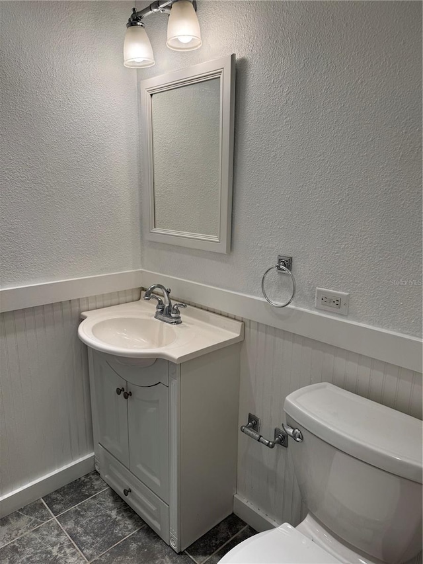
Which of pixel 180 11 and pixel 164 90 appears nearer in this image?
pixel 180 11

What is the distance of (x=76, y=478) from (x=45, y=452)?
0.73 ft

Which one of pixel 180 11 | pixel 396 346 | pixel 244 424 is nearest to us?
pixel 396 346

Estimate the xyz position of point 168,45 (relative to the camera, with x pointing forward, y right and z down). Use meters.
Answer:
(1.46, -0.16, -0.87)

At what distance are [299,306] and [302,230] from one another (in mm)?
264

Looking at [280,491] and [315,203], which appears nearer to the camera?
[315,203]

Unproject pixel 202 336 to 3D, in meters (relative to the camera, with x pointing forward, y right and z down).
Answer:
(1.55, -0.03, 0.21)

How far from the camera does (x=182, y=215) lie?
1758mm

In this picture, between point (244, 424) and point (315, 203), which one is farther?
point (244, 424)

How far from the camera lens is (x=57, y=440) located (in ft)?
6.08

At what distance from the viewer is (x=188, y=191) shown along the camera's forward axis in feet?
5.63

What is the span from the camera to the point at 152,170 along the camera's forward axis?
1854 mm

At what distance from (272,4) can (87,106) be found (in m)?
0.86

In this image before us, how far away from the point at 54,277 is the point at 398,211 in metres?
1.38

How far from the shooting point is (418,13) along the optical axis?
1.01 metres

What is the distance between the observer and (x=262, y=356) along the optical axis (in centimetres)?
153

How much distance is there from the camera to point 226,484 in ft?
5.52

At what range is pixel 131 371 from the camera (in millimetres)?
1572

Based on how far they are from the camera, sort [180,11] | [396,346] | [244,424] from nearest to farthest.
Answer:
[396,346] < [180,11] < [244,424]

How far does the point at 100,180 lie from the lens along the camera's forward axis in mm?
1824

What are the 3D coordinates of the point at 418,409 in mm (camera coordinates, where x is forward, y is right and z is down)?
(1125, 586, 362)

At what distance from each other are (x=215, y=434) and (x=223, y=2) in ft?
5.34

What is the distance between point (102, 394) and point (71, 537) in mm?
560
